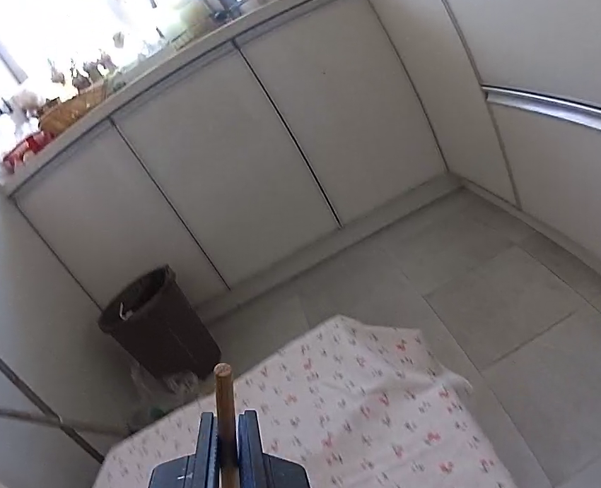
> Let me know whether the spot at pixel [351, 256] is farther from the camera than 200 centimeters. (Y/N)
N
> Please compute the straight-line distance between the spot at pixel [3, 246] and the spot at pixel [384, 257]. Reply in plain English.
The distance of the spot at pixel [3, 246] from the spot at pixel [384, 257] is about 108.5 centimeters.
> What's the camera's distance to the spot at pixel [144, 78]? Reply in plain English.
From the lens, the spot at pixel [144, 78] is about 107.9 centimeters away.
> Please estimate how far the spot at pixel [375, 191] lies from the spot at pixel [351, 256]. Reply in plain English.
The straight-line distance between the spot at pixel [375, 191] and the spot at pixel [351, 256] is 22.2 centimeters.
